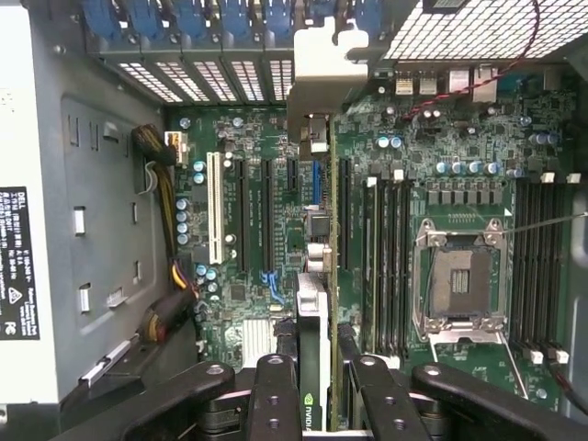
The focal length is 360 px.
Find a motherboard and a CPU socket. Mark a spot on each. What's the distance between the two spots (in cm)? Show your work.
Motherboard: pixel (442, 186), depth ≈ 29.0 cm
CPU socket: pixel (460, 280), depth ≈ 29.6 cm
Difference in the image plane ≈ 7.9 cm
Depth difference = 29.6 - 29.0 = 0.6 cm
Total distance = sqrt(difference in the image plane^2 + depth difference^2) = sqrt(7.9^2 + 0.6^2) = 7.9 cm
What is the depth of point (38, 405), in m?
0.15
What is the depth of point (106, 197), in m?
0.20
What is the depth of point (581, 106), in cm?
28.3
